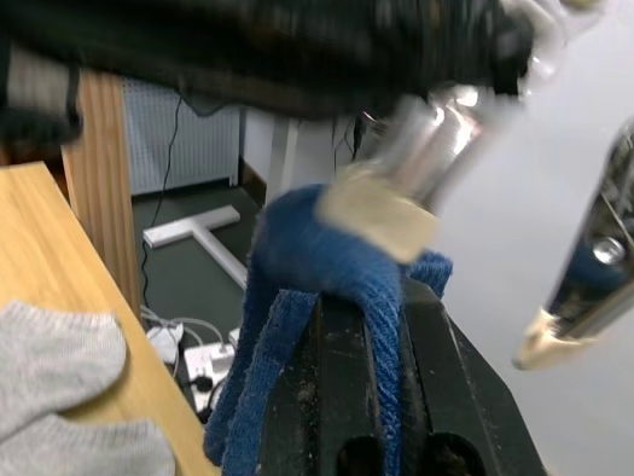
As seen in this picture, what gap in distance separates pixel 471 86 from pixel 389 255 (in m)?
0.030

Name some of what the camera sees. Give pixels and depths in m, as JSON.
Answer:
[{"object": "blue sock", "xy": [347, 261], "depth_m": 0.078}]

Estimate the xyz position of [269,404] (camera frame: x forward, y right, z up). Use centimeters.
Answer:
(6.4, -0.6, -2.2)

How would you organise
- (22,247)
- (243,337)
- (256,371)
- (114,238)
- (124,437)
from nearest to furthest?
(256,371)
(243,337)
(124,437)
(22,247)
(114,238)

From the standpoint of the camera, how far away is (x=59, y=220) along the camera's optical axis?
37.2 centimetres

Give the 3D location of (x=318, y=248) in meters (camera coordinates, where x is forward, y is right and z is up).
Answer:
(0.082, 0.000, -0.002)

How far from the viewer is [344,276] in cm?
7.7

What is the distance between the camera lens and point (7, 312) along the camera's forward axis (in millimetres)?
283

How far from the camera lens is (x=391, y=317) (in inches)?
2.85

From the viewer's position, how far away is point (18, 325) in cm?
27.7

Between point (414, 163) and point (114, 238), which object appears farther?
point (114, 238)

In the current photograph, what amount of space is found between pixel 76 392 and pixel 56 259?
0.410 ft

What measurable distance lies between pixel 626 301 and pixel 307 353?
6.8 centimetres

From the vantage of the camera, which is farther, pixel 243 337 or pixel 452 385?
pixel 243 337

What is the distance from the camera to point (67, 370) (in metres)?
0.258

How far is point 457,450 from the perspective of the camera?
2.27 inches

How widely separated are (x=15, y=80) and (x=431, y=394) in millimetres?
72

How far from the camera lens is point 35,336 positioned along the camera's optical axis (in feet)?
0.898
